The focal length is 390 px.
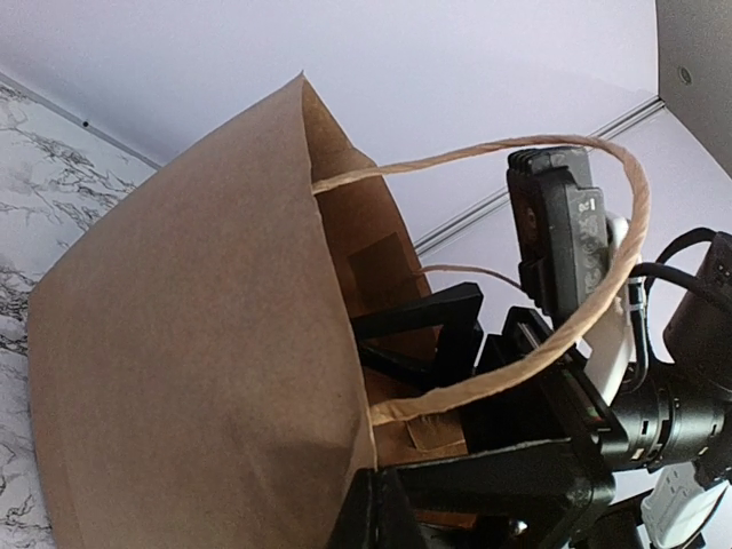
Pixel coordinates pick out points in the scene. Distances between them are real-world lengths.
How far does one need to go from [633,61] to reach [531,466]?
0.93m

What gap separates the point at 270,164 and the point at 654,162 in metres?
0.95

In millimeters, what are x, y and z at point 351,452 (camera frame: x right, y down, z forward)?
(-5, 43, 91)

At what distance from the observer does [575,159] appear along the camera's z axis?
0.10 m

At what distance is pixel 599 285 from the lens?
0.347 ft

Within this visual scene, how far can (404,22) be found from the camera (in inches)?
19.54

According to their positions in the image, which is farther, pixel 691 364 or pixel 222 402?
pixel 691 364

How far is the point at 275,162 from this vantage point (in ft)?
0.40

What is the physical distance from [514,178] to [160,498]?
16.5cm

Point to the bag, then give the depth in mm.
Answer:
[195,343], 110 mm

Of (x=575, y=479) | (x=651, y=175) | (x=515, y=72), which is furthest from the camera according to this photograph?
(x=651, y=175)

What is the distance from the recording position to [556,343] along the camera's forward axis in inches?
4.17

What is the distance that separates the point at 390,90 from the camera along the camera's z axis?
0.60 m

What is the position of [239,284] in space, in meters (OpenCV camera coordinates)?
(-0.040, 0.001, 0.111)

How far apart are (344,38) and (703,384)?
1.914ft

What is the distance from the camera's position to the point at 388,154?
716 millimetres

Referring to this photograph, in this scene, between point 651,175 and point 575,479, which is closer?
point 575,479

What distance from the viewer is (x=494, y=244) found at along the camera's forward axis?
892 millimetres
